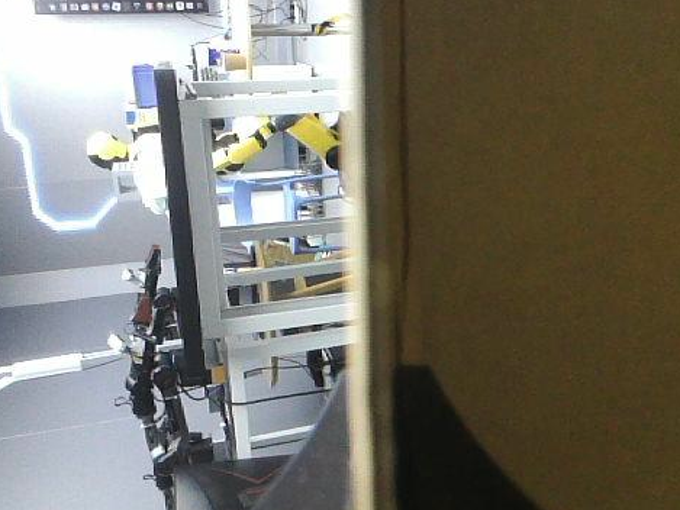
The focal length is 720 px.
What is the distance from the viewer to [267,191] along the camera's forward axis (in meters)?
3.741

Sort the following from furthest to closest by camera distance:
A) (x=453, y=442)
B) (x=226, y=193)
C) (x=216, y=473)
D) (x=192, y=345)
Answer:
(x=226, y=193), (x=216, y=473), (x=192, y=345), (x=453, y=442)

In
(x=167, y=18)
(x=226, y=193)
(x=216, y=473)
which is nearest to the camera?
(x=216, y=473)

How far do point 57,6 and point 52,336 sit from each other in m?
2.081

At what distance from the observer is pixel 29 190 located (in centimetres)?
479.6

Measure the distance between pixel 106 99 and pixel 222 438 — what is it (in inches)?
122.04

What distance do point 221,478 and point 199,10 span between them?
3.587 metres

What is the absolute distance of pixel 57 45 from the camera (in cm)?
465.0

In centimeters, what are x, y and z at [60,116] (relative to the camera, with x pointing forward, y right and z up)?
(472.8, -179.3, 89.5)

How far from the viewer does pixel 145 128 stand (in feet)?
10.450

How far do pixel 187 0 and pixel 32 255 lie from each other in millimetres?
1972

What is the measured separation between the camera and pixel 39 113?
4.706 meters

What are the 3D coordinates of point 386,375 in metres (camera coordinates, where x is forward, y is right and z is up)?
(0.111, 0.007, -0.019)

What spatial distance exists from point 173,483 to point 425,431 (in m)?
2.163

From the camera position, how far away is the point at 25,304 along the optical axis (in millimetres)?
4897

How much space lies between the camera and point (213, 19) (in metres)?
4.790

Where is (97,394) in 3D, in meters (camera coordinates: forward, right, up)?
(3.852, -1.252, -0.725)

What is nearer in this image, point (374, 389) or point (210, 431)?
point (374, 389)

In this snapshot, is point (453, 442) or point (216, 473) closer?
point (453, 442)

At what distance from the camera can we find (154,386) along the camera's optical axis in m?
2.033

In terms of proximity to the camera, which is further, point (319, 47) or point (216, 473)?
point (319, 47)

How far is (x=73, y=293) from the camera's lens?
4.929 metres

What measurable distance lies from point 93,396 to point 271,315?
2435mm
